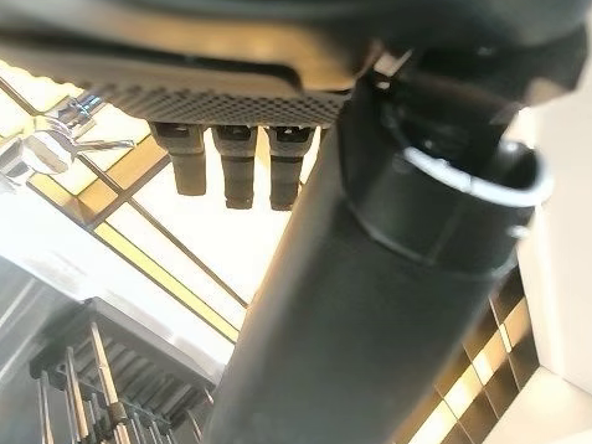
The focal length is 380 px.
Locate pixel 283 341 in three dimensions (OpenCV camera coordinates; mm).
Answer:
(-2, 23, 71)

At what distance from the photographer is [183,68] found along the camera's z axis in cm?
6.2

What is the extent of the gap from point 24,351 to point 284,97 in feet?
1.453

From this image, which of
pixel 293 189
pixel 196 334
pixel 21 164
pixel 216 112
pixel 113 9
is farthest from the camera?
pixel 196 334

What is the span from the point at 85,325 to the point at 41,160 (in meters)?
0.169

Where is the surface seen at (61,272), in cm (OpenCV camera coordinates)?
(-24.2, 5.2, 38.8)

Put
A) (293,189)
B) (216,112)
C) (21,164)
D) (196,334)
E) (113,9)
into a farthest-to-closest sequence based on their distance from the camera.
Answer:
1. (196,334)
2. (21,164)
3. (293,189)
4. (216,112)
5. (113,9)

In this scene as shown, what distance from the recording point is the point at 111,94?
0.230 ft

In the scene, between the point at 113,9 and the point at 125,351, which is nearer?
the point at 113,9

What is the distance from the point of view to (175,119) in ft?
0.276

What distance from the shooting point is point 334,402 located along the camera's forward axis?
0.239 feet

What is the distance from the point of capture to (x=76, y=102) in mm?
360

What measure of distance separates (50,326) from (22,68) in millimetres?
414

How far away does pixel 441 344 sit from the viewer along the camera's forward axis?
6.6cm

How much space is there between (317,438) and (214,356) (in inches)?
19.37

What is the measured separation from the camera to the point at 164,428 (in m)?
0.444

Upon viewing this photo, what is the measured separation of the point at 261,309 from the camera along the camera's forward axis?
0.247 feet

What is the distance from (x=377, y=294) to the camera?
0.208ft

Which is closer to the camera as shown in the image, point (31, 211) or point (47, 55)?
point (47, 55)

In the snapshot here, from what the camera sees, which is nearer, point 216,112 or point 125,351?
point 216,112

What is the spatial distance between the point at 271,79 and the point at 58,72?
0.034 meters

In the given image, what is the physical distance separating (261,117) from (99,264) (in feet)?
1.401

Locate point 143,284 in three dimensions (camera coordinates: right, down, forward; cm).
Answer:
(-20.6, 8.5, 50.7)
